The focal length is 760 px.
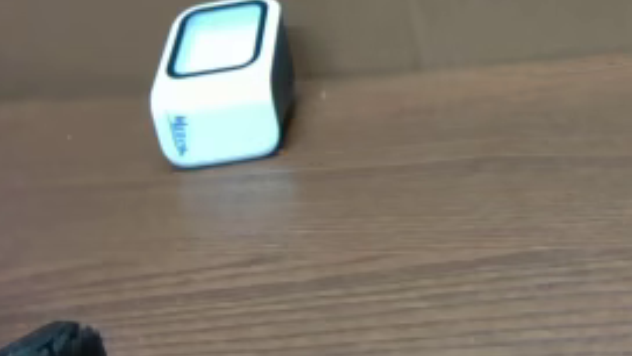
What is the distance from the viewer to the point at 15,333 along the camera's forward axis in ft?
1.551

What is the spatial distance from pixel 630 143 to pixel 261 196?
0.251 metres

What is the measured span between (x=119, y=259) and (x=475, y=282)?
233 mm

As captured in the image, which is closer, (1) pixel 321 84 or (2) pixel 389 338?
(2) pixel 389 338

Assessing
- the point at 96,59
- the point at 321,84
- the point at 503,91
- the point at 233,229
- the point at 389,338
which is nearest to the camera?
the point at 389,338

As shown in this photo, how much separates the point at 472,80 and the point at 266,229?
0.737 feet

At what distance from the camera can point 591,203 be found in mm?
429

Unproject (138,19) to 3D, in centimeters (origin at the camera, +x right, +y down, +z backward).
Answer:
(-16.0, -14.7, -72.6)

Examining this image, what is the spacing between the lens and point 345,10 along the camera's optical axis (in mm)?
651

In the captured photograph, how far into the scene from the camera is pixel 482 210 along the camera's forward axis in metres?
0.452

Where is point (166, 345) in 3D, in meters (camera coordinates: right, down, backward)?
(-0.074, 0.085, -0.427)

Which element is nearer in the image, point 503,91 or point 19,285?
point 19,285

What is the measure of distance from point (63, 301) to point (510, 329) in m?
0.267

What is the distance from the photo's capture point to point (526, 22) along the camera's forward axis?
0.600 m

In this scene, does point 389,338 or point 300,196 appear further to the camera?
point 300,196

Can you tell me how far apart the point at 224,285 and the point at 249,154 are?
0.144m

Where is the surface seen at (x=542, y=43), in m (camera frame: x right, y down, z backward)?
(0.189, -0.112, -0.605)

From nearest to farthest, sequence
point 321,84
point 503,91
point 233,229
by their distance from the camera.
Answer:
point 233,229 < point 503,91 < point 321,84

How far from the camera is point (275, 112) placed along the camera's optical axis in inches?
22.01

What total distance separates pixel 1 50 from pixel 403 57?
40.4 centimetres

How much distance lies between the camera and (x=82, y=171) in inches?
25.12

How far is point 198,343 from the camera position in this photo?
419mm

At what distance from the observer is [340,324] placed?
1.318 ft
